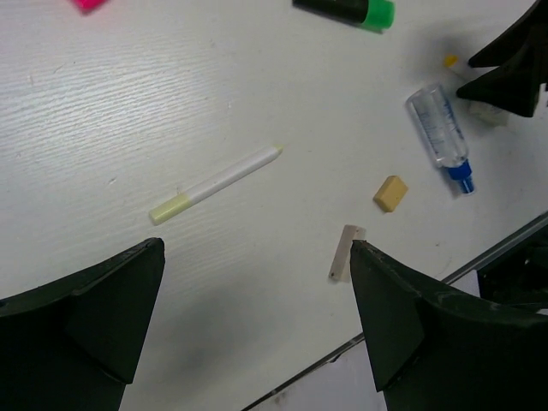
Relative to my fingers, the tan eraser is on my right.
The TCP must translate sideways to align with the pale stick, by 4cm left.
The depth of the tan eraser is 34cm.
